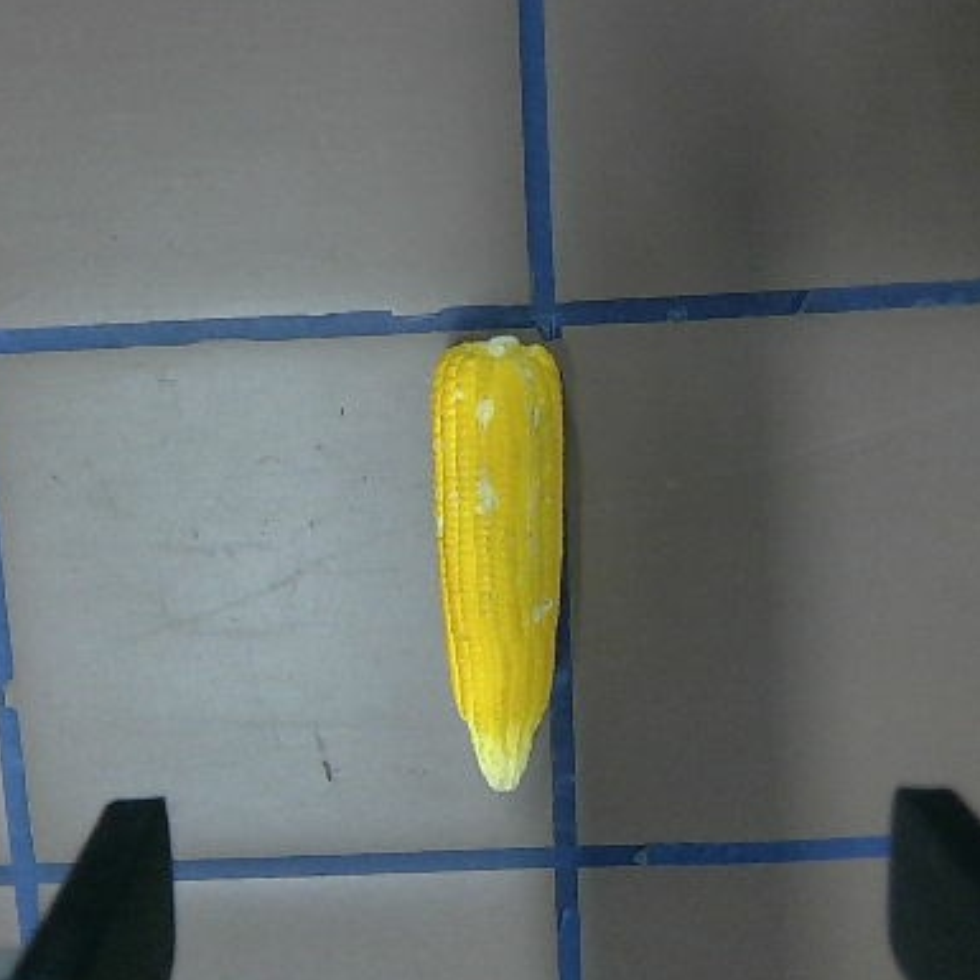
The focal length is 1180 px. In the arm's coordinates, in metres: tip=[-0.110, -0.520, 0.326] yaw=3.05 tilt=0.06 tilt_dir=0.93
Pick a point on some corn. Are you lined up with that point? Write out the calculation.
Corn: pixel (500, 406)
Spot straight below the gripper: (486, 438)
Gap right in the picture: about 0.005 m
Gap up in the picture: about 0.012 m
Picture right, in the arm's axes = (cos(yaw), sin(yaw)) = (cos(3.05), sin(3.05)) = (-0.996, 0.091)
Picture up, in the arm's axes = (-sin(yaw), cos(yaw)) = (-0.091, -0.996)
Move = gap right * picture right + gap up * picture up = 0.005 * (-0.996, 0.091) + 0.012 * (-0.091, -0.996) = (-0.006, -0.011) m
Goal = tip + move = (-0.110, -0.520) + (-0.006, -0.011) = (-0.116, -0.531) m
Length of the move = sqrt((-0.006)^2 + (-0.011)^2) = 0.013 m
Lined up (within 0.02 m)? 0.013 < 0.02, so yes
